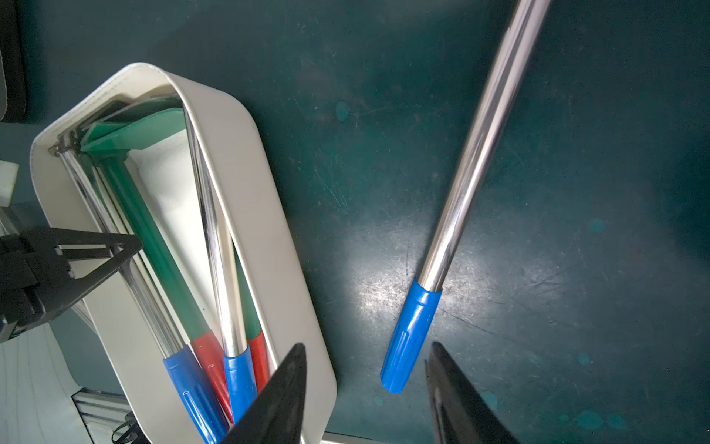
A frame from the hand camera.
i need the depth for the spot at column 347, row 387
1) 136 millimetres
2) 285 millimetres
Answer: 2
Could you tell me how far apart the spot at column 413, row 298 and the spot at column 85, row 255 really are?
1) 193 millimetres
2) 289 millimetres
Answer: 2
Range to the spot at column 171, row 191?
1) 308 millimetres
2) 144 millimetres
Answer: 1
